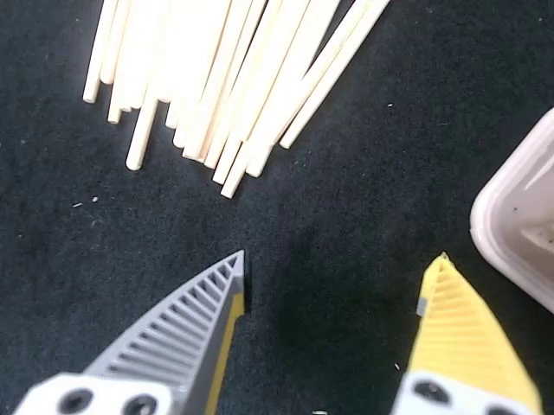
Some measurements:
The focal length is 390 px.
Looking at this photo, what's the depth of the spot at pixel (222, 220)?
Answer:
18.2 centimeters
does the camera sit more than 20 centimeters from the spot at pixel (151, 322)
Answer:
No
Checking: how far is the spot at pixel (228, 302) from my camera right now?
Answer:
11.6 centimeters
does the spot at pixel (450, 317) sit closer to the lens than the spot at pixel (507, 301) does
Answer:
Yes
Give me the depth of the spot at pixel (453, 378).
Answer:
8.5 centimeters
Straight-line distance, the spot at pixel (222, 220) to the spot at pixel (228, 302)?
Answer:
7.0 centimeters
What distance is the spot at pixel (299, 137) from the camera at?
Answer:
18.0 centimeters
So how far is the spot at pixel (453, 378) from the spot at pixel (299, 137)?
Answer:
12.1 centimeters
